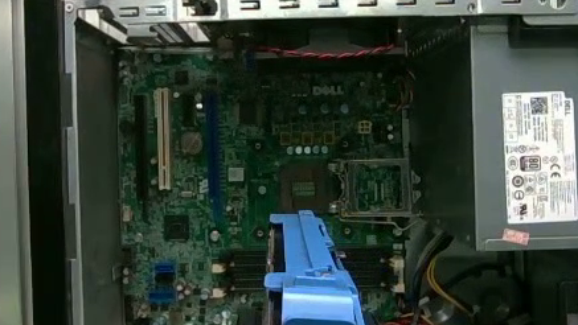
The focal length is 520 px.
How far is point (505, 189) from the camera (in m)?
0.309
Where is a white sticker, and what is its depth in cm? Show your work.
Pixel: (538, 131)
Edges: (537, 93), (542, 222)
Size in the image = √((542 − 537)² + (222 − 93)²) = 129 px
True size ≈ 7.7 cm
Depth = focal length × true size ÷ size in the image = 520 × 7.7 ÷ 129 = 31.0 cm
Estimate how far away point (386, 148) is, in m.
0.448
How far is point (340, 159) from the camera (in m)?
0.447
